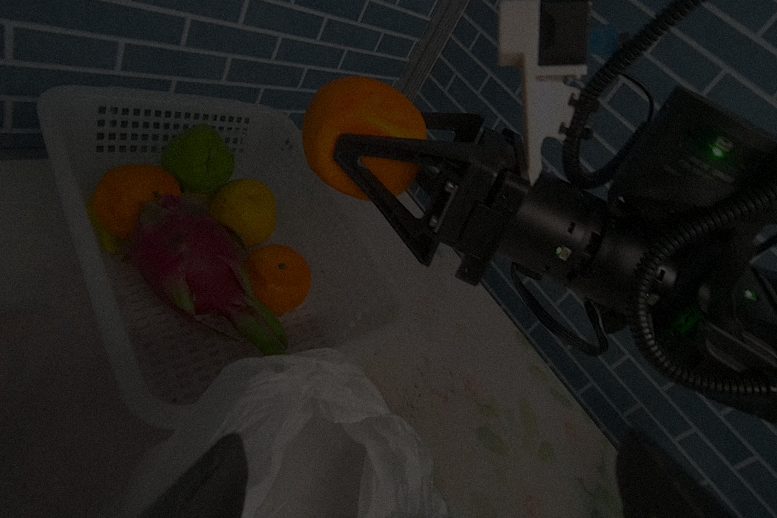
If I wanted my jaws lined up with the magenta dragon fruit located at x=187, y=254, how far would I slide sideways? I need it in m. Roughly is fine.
0.21 to the left
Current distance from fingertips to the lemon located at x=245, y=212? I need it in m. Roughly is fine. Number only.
0.44
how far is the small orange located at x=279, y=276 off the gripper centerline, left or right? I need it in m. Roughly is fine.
0.16 to the left
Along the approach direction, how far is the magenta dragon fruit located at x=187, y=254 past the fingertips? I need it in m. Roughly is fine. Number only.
0.27
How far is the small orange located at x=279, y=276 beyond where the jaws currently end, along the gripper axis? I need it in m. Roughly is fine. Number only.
0.32
